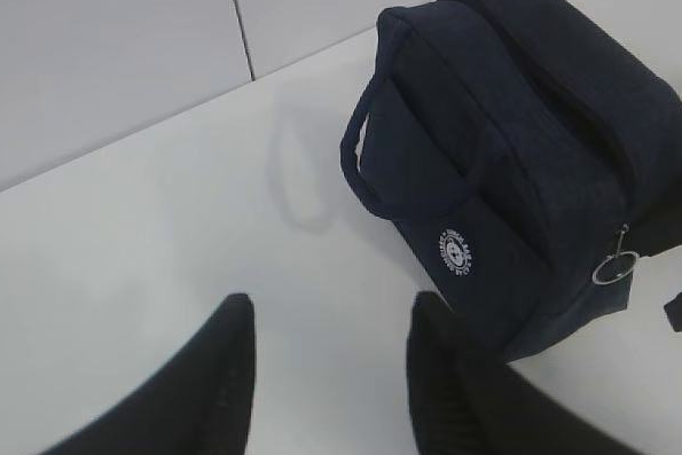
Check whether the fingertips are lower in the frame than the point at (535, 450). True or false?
False.
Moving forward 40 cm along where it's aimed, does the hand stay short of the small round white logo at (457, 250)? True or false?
false
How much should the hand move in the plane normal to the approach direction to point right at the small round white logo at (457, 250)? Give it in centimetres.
Shift 8.7 cm right and 10.0 cm down.
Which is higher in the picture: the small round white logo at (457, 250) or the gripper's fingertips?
The small round white logo at (457, 250) is higher in the picture.
